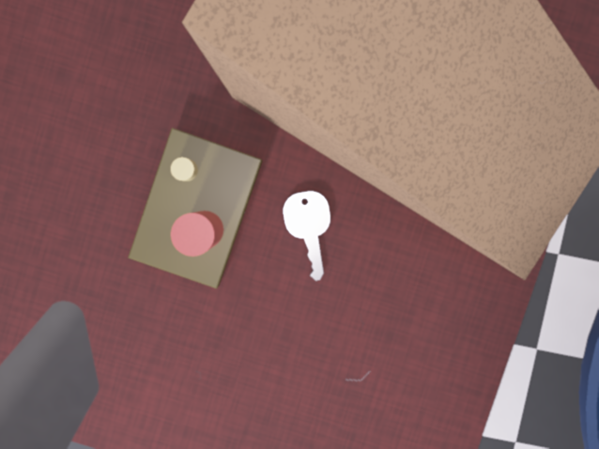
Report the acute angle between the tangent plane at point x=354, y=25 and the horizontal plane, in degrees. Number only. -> 35
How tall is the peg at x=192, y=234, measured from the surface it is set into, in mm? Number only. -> 31
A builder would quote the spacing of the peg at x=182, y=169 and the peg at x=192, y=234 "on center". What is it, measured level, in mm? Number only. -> 30
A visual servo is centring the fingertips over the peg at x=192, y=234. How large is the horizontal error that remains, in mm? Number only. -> 54
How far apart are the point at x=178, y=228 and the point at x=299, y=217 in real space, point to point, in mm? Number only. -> 64
